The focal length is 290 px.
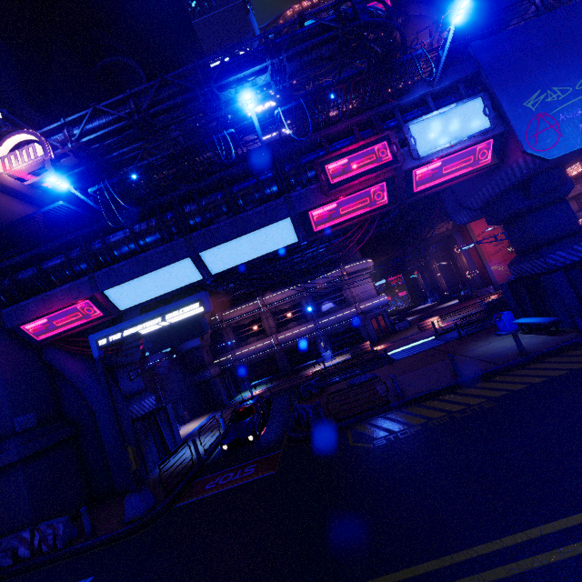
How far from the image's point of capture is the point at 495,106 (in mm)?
12859

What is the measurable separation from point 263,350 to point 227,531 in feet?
80.0

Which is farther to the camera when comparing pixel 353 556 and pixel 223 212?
pixel 223 212

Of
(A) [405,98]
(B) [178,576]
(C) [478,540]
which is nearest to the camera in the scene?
(C) [478,540]

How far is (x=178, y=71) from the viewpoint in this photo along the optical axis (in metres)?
19.5

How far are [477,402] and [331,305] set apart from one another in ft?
76.1

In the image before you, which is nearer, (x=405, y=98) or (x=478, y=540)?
(x=478, y=540)

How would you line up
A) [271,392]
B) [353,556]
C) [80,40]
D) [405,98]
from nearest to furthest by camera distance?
[353,556], [405,98], [271,392], [80,40]

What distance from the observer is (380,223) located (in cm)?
2561

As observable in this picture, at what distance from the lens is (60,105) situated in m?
37.1

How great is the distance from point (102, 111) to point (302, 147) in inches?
638

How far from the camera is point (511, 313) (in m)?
16.7

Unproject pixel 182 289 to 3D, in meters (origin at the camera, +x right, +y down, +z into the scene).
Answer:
(-5.46, -0.07, 14.63)

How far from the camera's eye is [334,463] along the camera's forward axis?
32.6 ft

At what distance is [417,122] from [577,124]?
649 cm

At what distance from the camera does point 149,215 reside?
47.9 feet

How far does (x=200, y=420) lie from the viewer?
82.8 feet

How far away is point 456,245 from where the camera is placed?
4066 centimetres

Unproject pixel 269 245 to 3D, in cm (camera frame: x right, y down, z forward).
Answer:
(-103, -217, 1401)

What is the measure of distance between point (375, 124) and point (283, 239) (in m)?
6.63

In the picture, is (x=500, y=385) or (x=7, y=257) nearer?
(x=500, y=385)

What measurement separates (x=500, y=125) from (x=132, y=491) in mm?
21472

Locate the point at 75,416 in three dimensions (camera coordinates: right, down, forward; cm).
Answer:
(-1122, 653, 1519)
